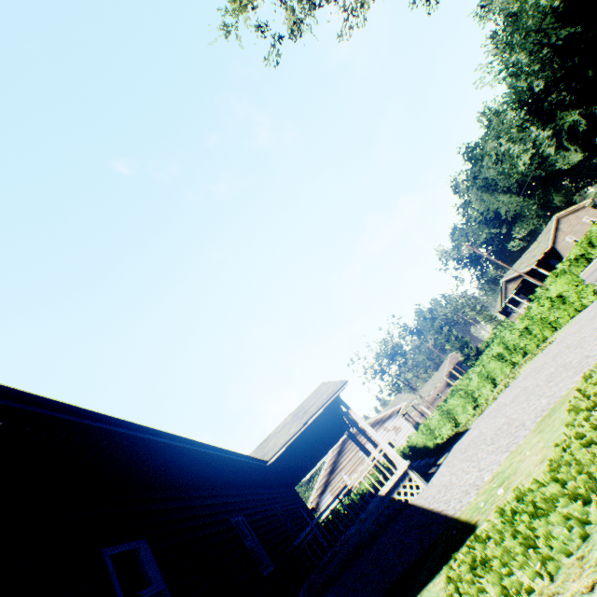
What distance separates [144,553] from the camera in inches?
191

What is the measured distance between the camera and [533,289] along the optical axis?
5062cm

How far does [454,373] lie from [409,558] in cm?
7751

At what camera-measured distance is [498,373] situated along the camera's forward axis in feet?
78.7

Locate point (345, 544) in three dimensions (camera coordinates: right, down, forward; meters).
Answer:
(1.57, 8.19, 9.95)

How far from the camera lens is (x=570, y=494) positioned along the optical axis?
2.57 m

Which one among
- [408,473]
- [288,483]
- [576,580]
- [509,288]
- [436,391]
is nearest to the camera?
[576,580]

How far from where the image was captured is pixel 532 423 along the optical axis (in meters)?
6.37

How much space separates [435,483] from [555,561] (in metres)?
8.52

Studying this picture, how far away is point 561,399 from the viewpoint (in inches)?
224

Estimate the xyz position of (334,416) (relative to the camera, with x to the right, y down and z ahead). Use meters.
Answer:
(1.79, 5.87, 14.86)

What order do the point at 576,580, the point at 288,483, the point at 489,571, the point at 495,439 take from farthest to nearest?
the point at 288,483 → the point at 495,439 → the point at 489,571 → the point at 576,580

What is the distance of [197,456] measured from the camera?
6.47 m

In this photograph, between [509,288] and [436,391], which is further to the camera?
[436,391]

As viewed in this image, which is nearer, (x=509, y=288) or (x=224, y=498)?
(x=224, y=498)

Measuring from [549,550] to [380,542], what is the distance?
805cm

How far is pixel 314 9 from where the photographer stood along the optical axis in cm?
1416

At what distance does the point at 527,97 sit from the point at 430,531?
211 ft

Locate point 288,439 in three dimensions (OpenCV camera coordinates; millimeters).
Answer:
(-372, 5371, 11344)

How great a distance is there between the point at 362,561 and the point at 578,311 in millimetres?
19234

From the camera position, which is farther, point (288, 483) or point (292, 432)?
point (288, 483)

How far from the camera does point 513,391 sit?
12.5 metres

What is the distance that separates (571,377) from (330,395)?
24.7ft
